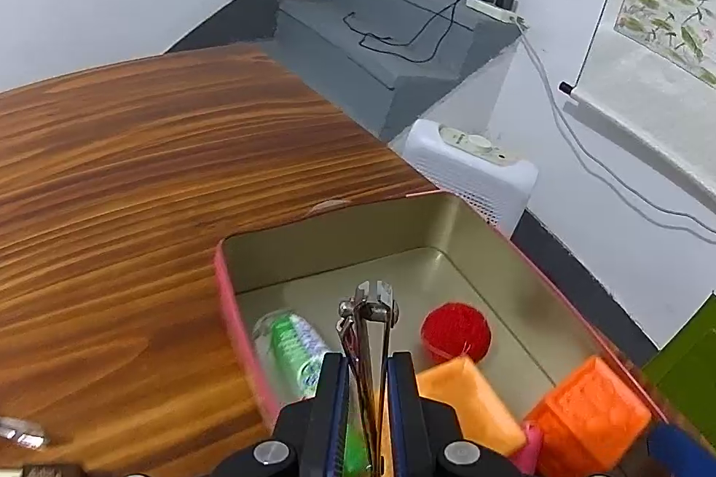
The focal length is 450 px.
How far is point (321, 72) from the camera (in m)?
1.481
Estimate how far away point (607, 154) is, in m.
1.061
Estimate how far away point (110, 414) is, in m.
0.206
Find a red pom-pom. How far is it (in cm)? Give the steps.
Location: (456, 330)
Endpoints: (420, 332), (490, 332)
Size in the image = 490 - 420 = 70 px
Physical size ~ 4.1 cm
Depth = focal length * physical size / size in the image = 450 * 4.1 / 70 = 26.4 cm
